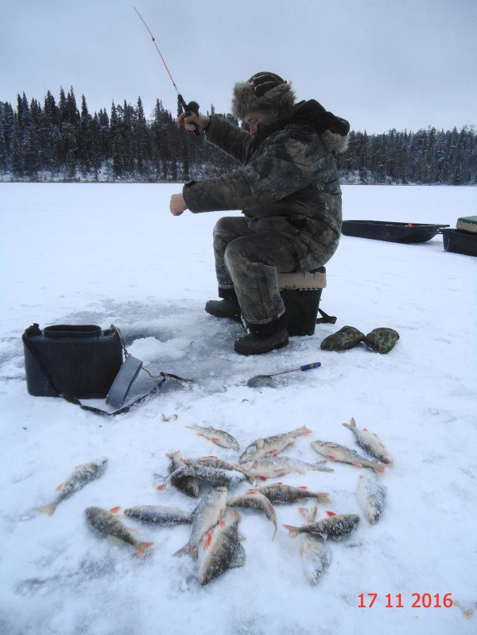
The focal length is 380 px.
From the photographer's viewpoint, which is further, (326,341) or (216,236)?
(216,236)

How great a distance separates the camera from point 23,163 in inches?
2418

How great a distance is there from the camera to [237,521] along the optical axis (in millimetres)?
1489

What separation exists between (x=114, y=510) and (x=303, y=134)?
2.65 meters

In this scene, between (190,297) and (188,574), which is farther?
(190,297)

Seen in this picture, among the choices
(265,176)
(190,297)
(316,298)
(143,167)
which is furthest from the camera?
(143,167)

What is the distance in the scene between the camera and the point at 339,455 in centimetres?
188

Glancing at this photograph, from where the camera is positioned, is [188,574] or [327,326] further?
[327,326]

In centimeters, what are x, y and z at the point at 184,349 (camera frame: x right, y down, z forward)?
(-45, 27, 316)

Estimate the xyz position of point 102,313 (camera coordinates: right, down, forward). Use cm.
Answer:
(-140, -4, 391)

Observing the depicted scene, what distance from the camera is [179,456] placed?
1851mm

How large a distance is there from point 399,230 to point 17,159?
6958 cm

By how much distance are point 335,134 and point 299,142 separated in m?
0.36

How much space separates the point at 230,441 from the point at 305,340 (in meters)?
1.67

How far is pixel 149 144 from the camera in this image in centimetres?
6869

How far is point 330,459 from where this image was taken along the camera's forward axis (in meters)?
1.89

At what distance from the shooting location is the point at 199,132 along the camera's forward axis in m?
3.99

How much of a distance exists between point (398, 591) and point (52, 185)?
40.7 m

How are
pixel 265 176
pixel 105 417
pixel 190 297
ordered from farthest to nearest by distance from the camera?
pixel 190 297
pixel 265 176
pixel 105 417

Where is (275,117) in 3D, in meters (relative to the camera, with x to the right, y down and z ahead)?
(0.30, -1.63, 3.10)

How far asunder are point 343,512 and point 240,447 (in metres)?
0.60

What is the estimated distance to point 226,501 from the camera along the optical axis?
1.58m

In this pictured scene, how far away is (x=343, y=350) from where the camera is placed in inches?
125
